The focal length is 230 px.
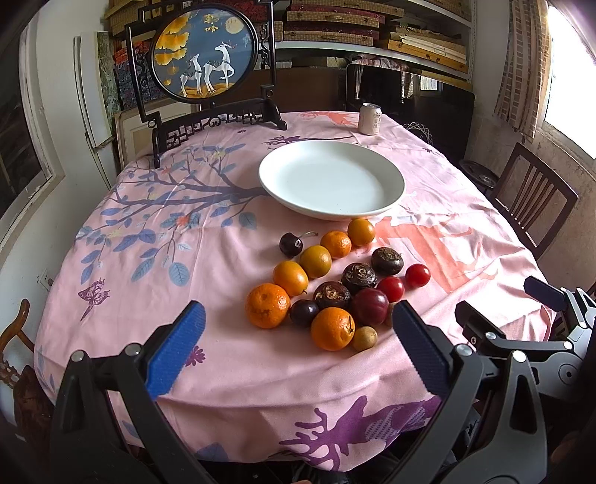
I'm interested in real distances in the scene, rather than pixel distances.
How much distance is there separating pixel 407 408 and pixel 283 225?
278mm

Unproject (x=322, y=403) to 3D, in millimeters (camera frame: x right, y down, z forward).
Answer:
(18, 129, 141)

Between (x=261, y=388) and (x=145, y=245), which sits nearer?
(x=261, y=388)

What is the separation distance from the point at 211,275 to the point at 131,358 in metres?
0.21

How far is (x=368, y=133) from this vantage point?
1.976 feet

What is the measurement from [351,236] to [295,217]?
9.3cm

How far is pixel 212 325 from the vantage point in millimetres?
220

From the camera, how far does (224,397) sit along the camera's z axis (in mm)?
144

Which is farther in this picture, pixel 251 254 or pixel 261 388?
pixel 251 254

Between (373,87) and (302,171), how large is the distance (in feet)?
3.51

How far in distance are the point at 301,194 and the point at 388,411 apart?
1.079ft

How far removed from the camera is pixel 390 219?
338mm

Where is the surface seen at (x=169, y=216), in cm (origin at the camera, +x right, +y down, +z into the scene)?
(-22.2, -3.5, 35.0)

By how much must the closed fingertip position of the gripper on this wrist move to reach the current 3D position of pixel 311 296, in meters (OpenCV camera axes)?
(0.016, 0.032, 0.117)

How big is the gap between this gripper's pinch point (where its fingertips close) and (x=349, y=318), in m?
0.09

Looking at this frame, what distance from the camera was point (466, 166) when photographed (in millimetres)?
1165

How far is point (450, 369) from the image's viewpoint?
55 mm

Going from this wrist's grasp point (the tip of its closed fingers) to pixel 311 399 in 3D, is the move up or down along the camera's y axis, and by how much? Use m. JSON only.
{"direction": "down", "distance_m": 0.090}

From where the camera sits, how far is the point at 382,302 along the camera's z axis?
8.13 inches

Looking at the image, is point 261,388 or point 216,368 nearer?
point 261,388

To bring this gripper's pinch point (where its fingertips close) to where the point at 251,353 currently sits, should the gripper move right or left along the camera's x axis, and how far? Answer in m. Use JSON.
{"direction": "left", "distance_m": 0.045}

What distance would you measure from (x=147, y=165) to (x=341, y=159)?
50.7 cm

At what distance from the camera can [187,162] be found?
490 mm

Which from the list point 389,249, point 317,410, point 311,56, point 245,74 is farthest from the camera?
point 311,56

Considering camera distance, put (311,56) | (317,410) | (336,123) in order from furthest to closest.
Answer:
(311,56) > (336,123) > (317,410)

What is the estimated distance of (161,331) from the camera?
0.250ft

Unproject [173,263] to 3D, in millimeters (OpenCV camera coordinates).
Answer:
(-168, 36, 277)
